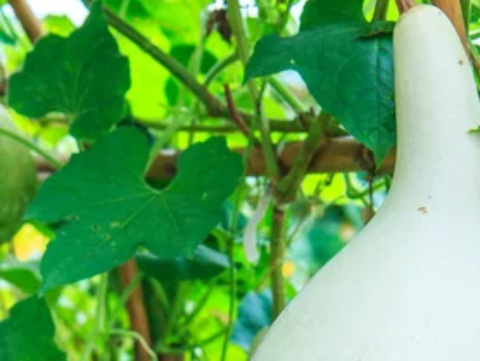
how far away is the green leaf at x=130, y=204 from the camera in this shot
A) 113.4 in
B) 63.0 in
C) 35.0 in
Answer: C
